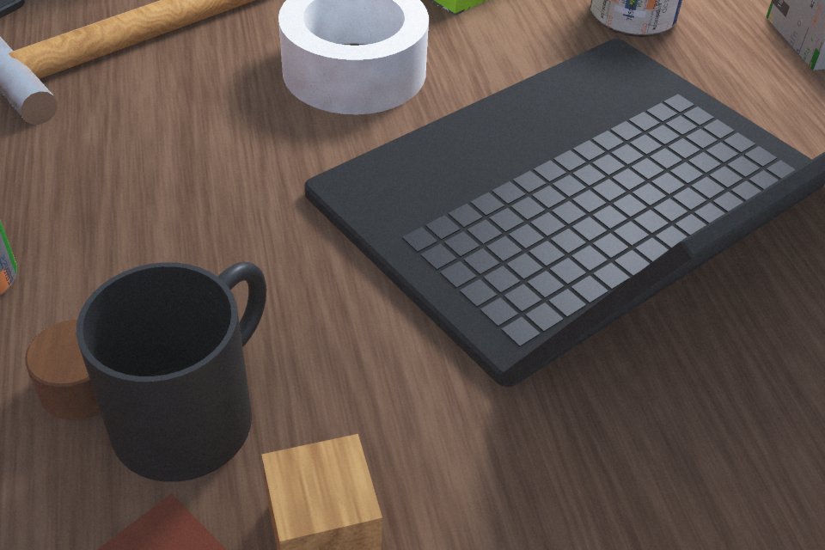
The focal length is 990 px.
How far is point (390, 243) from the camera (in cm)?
62.3
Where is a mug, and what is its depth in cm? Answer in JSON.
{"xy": [166, 339], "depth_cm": 54.1}
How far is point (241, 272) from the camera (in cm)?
51.8
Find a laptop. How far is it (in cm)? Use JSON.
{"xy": [561, 203], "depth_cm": 65.5}
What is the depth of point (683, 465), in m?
0.531
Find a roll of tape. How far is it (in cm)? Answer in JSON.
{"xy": [353, 67], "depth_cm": 70.3}
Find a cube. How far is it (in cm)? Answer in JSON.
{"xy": [322, 497], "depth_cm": 45.6}
